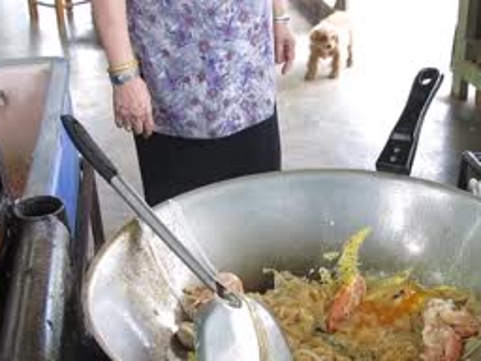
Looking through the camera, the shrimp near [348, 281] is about 1.02 m away.
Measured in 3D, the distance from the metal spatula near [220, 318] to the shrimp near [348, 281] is 0.17 m.
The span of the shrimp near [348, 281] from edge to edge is 0.03 m.
